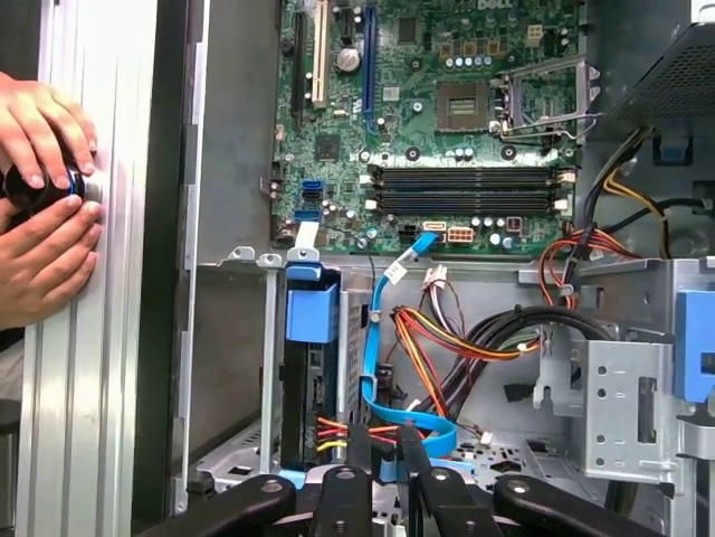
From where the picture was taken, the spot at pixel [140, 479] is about 22.3cm away.
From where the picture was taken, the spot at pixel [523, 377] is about 35.1cm away.
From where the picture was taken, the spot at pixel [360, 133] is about 36.8cm away.
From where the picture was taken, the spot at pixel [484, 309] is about 35.4cm away.
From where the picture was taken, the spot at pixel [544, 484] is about 10.5cm away.
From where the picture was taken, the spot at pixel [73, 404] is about 43.3cm away.
